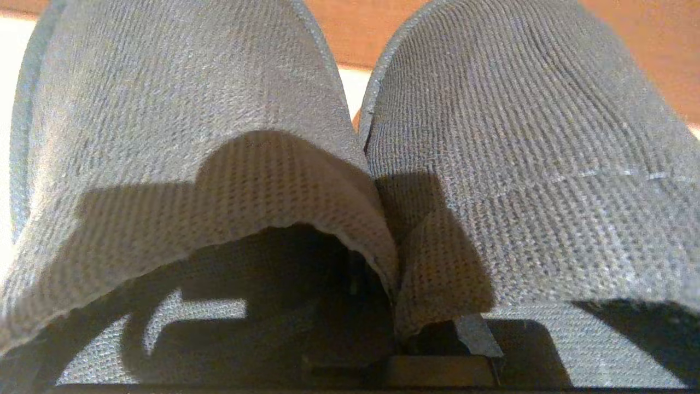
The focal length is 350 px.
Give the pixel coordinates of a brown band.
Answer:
[645,33]

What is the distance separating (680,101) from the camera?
0.273m
